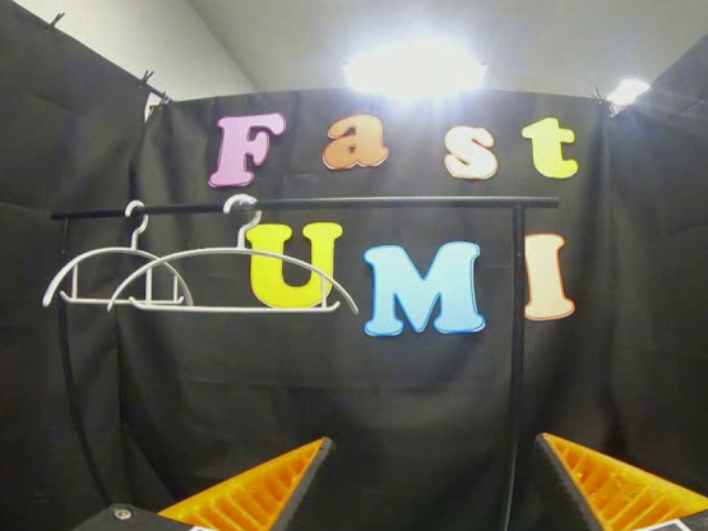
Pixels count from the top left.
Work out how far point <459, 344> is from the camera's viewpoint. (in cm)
112.8cm

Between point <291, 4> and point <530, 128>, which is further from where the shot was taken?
point <291, 4>

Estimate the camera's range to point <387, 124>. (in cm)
133.5cm

